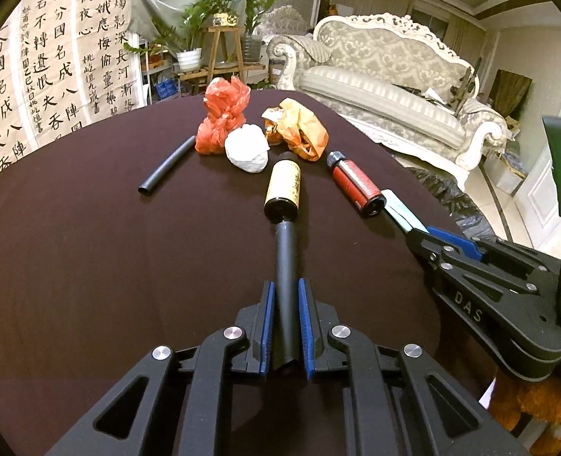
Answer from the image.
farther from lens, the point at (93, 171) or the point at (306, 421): The point at (93, 171)
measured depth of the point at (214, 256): 14.3 centimetres
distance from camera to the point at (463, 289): 7.8 centimetres
